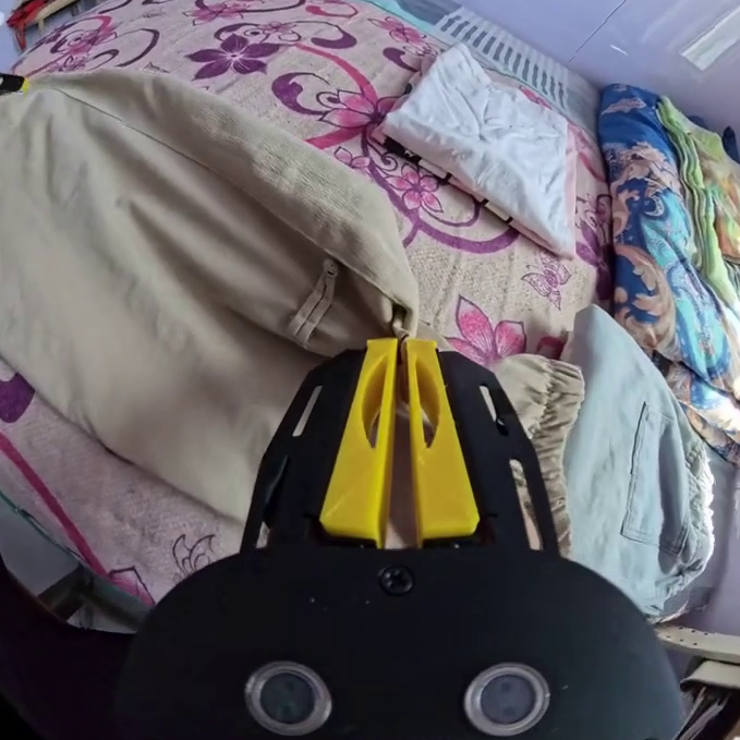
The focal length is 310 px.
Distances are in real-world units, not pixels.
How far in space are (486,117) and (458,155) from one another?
17.3cm

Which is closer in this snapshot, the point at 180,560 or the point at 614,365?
the point at 180,560

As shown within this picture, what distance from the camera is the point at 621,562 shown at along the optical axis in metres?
0.219

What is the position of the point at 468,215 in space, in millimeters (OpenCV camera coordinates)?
(121, -194, 341)

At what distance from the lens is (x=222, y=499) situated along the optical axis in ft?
0.681

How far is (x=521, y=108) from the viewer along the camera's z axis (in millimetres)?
385

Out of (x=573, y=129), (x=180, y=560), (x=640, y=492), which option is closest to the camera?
(x=180, y=560)

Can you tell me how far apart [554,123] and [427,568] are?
2.292 ft

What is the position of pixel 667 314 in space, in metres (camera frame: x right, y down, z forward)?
(0.411, -0.070, 0.293)

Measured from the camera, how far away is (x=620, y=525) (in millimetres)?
225

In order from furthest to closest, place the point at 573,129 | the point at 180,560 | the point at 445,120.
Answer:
1. the point at 573,129
2. the point at 445,120
3. the point at 180,560

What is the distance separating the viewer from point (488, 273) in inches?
12.98

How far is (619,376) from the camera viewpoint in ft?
0.855

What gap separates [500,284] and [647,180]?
46.6 centimetres

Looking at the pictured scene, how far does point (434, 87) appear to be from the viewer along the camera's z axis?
0.333 m

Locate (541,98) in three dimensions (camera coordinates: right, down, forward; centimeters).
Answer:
(39.6, -64.9, 47.8)

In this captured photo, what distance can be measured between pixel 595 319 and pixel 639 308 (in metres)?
0.135

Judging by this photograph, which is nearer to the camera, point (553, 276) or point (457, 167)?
point (457, 167)

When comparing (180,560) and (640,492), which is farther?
(640,492)

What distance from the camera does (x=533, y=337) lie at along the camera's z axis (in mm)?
329

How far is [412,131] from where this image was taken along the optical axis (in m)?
0.273

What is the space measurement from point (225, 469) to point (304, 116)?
0.402 meters

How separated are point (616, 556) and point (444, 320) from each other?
0.311 metres
